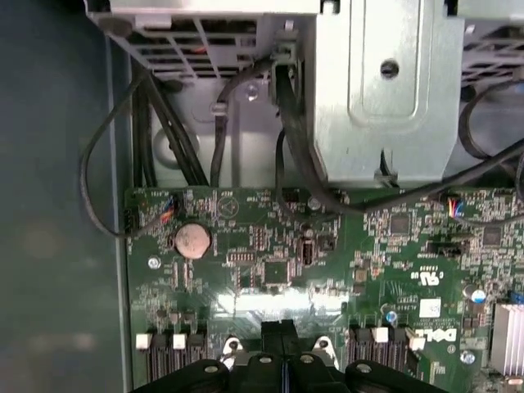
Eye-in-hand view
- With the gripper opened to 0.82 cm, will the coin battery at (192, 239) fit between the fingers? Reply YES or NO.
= NO.
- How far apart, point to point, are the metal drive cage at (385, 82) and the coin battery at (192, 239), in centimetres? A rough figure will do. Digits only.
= 13
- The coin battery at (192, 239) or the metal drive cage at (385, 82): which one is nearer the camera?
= metal drive cage
